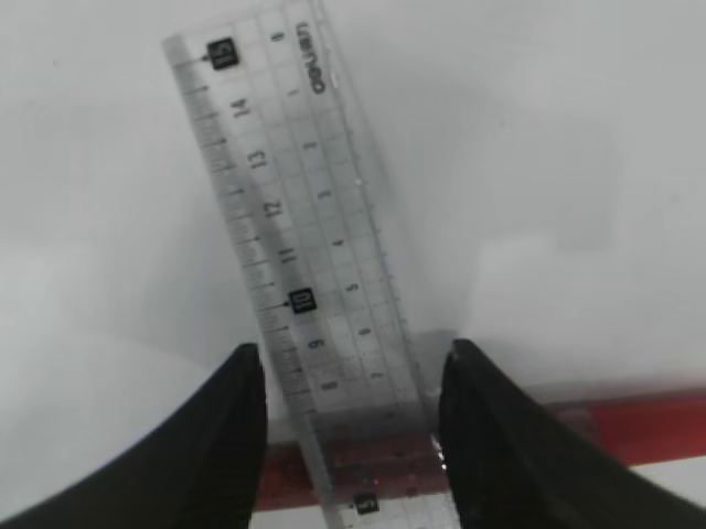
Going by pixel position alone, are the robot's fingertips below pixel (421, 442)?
No
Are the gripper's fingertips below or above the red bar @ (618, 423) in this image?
Above
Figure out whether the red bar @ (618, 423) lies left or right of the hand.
Right
